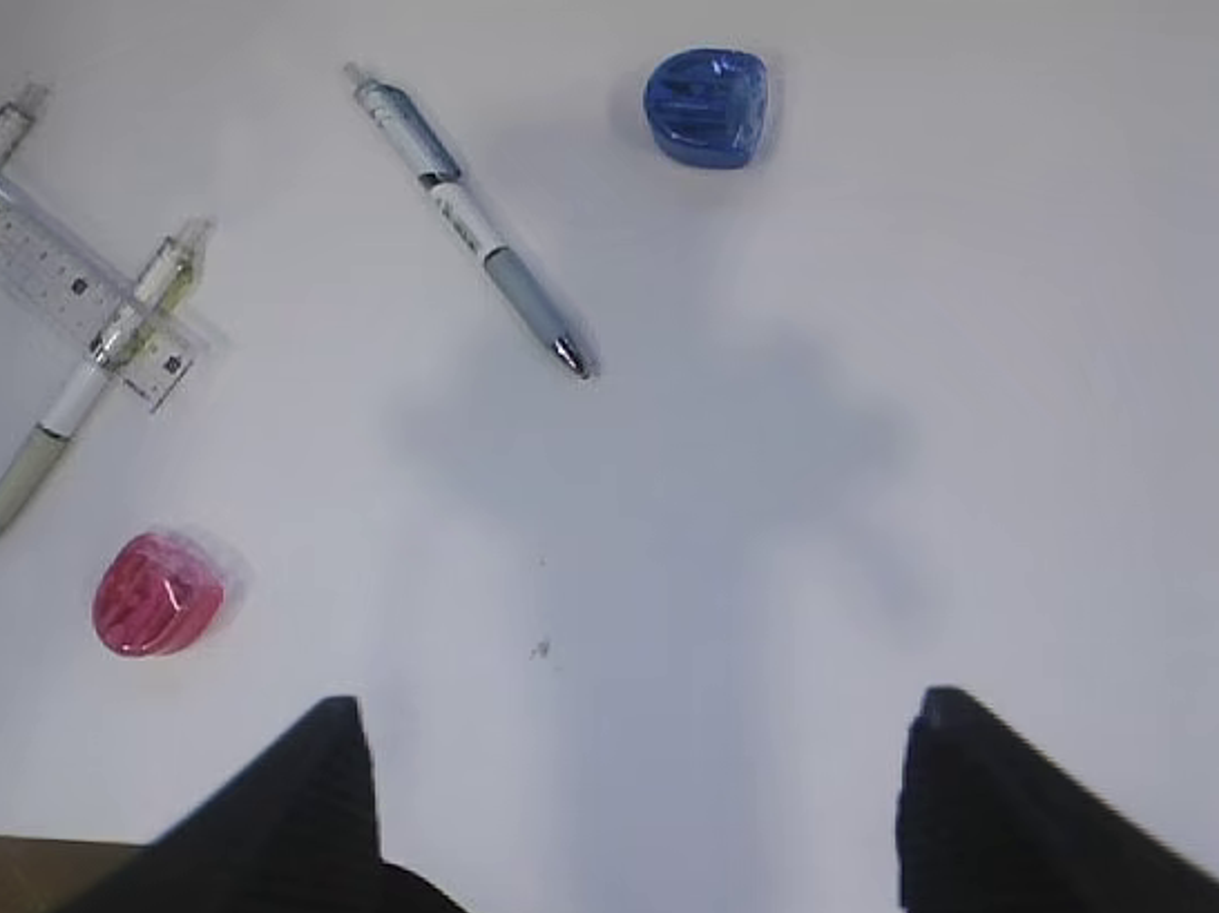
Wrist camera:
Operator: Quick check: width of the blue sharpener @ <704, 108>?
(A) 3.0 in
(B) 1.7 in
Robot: B
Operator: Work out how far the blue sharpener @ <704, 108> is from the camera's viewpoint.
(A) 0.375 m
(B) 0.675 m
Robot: A
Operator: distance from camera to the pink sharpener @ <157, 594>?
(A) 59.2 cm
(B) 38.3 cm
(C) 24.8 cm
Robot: B
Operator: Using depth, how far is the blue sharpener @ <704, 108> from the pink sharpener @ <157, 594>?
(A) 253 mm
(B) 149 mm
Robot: A
